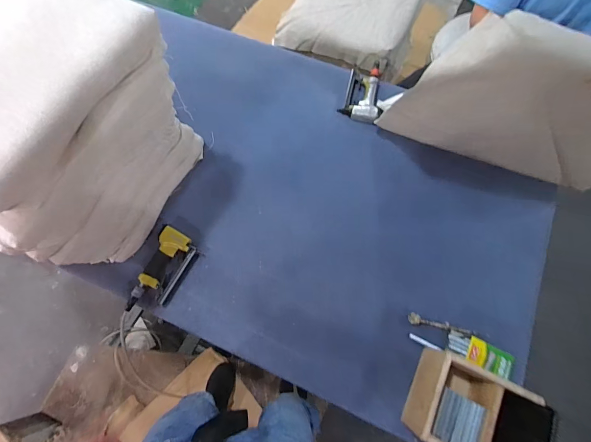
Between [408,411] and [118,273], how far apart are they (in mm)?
836

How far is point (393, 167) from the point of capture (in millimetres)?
1062

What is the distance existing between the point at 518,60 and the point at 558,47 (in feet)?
0.210

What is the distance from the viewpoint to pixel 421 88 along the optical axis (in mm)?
768

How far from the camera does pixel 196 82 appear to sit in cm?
114.4

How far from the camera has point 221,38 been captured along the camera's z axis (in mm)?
1297

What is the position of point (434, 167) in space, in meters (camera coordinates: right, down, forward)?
(0.426, -0.168, 1.031)

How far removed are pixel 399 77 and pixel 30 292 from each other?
232.6 centimetres

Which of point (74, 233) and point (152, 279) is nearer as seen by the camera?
point (74, 233)

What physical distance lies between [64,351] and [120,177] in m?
1.286

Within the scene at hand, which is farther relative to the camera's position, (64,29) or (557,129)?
(557,129)

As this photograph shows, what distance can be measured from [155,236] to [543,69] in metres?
0.999

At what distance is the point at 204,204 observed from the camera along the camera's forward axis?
3.336ft

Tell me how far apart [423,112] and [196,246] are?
2.405ft

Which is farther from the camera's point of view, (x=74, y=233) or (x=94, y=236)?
(x=94, y=236)

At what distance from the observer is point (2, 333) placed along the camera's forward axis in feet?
5.087

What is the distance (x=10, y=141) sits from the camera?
1.588ft

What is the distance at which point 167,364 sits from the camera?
1307 millimetres

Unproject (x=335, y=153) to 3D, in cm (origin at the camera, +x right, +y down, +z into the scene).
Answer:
(12.5, -21.5, 105.0)

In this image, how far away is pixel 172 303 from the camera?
35.96 inches

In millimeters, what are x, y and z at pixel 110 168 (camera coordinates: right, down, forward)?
(-411, -118, 715)

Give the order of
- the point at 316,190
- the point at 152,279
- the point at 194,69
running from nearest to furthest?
the point at 152,279 < the point at 316,190 < the point at 194,69

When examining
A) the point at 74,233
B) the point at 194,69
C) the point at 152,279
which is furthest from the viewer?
the point at 194,69
